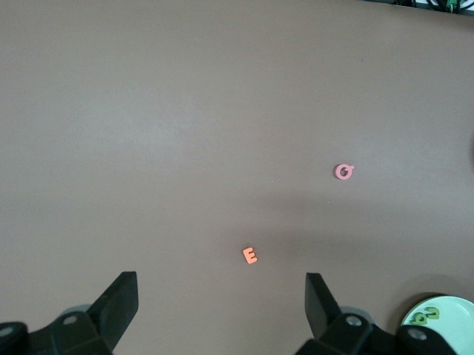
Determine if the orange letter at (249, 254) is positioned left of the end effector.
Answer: Nope.
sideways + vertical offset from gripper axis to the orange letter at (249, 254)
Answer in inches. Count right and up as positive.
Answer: [1.2, -5.2]
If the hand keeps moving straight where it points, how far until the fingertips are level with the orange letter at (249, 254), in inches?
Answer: 16.8
